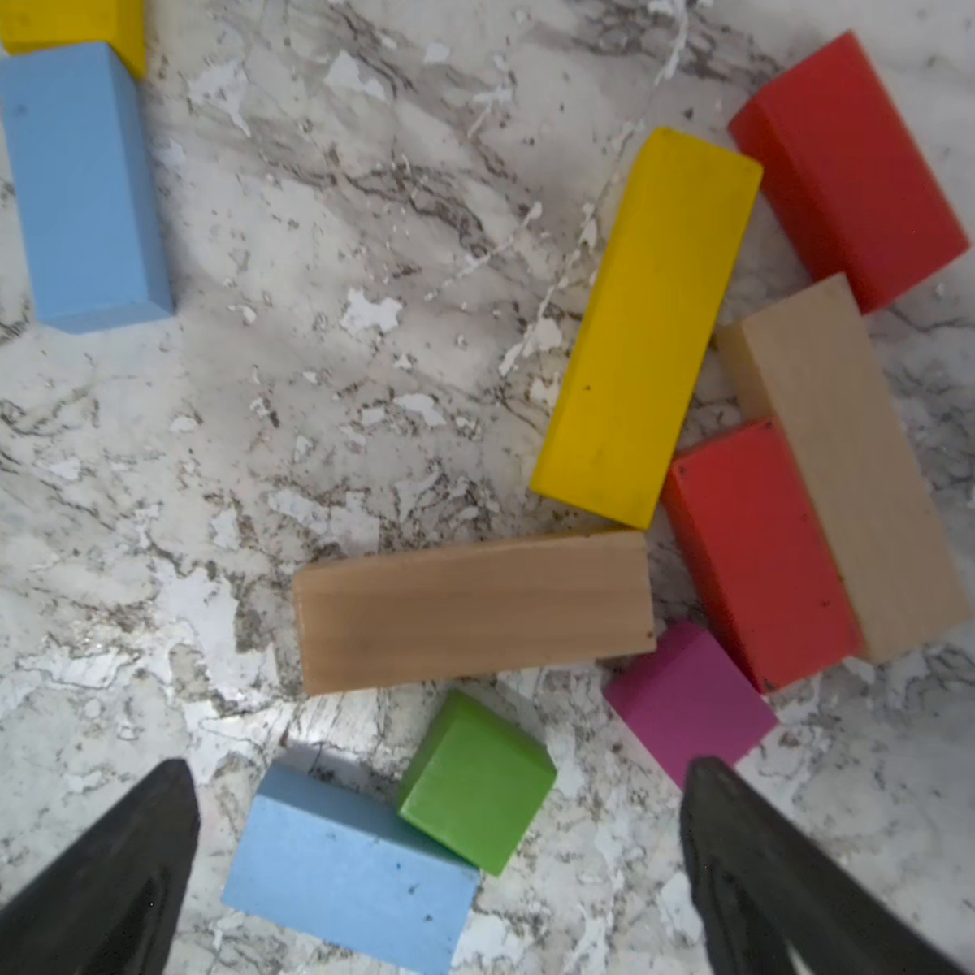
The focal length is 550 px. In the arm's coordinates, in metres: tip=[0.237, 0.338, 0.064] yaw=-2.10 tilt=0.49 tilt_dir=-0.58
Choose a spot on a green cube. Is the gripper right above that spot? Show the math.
Green cube: at (476, 781)
Spot straight below the gripper: (421, 683)
Error right in the picture ≈ 0.014 m
Error up in the picture ≈ -0.018 m
Picture right, in the arm's axes = (cos(yaw), sin(yaw)) = (cos(-2.10), sin(-2.10)) = (-0.505, -0.863)
Picture up, in the arm's axes = (-sin(yaw), cos(yaw)) = (0.863, -0.505)
Move = error right × picture right + error up × picture up = 0.014 × (-0.505, -0.863) + (-0.018) × (0.863, -0.505) = (-0.023, -0.003) m
Goal = tip + move = (0.237, 0.338) + (-0.023, -0.003) = (0.214, 0.335) m
Length of the move = √((-0.023)² + (-0.003)²) = 0.023 m
Lined up (within 0.02 m)? 0.023 ≥ 0.02, so no
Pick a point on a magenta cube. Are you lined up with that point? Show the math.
Magenta cube: at (687, 701)
Spot straight below the gripper: (421, 683)
Error right in the picture ≈ 0.067 m
Error up in the picture ≈ 0.001 m
Picture right, in the arm's axes = (cos(yaw), sin(yaw)) = (cos(-2.10), sin(-2.10)) = (-0.505, -0.863)
Picture up, in the arm's axes = (-sin(yaw), cos(yaw)) = (0.863, -0.505)
Move = error right × picture right + error up × picture up = 0.067 × (-0.505, -0.863) + 0.001 × (0.863, -0.505) = (-0.033, -0.058) m
Goal = tip + move = (0.237, 0.338) + (-0.033, -0.058) = (0.204, 0.280) m
Length of the move = √((-0.033)² + (-0.058)²) = 0.067 m
Lined up (within 0.02 m)? 0.067 ≥ 0.02, so no
